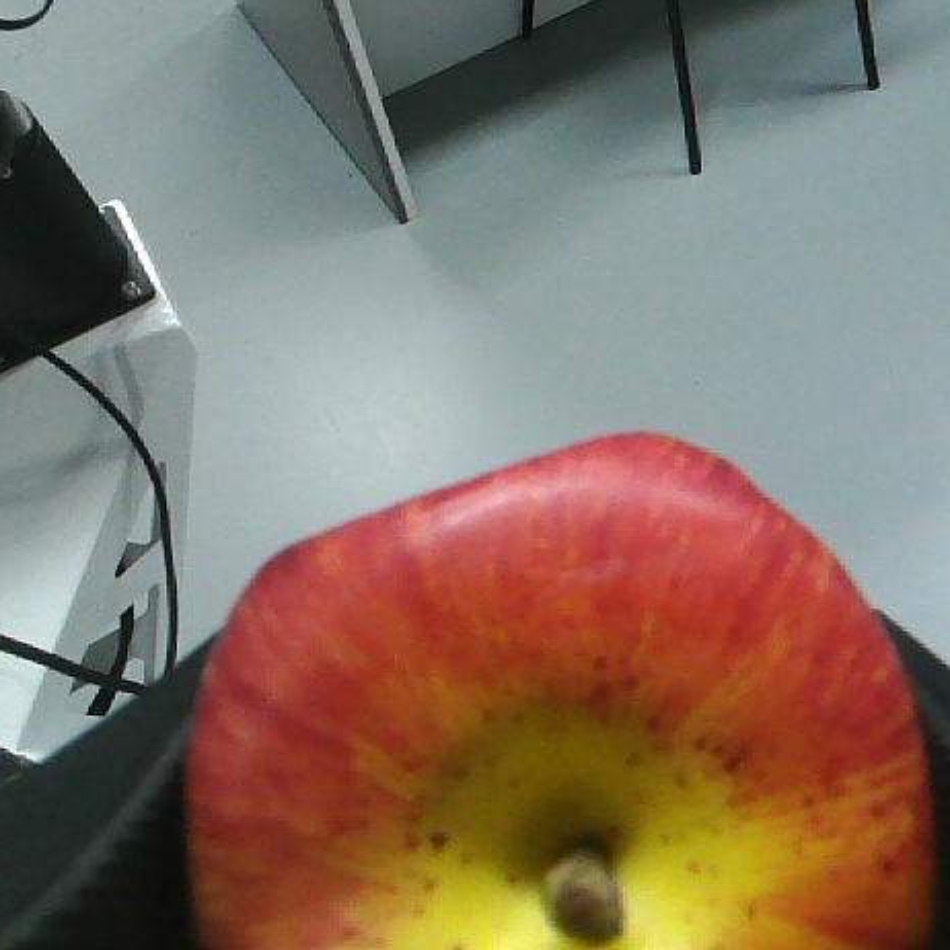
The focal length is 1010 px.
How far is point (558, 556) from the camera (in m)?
0.089
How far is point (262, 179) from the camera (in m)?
1.769
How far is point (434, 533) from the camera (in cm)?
9.1
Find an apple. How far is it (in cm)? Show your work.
Pixel: (564, 644)
Edge pixels: (202, 691), (909, 691)
Span in the image = 909 - 202 = 707 px
Real span ≈ 6.3 cm
Depth = focal length · real span / span in the image = 1010 · 6.3 / 707 = 9.0 cm
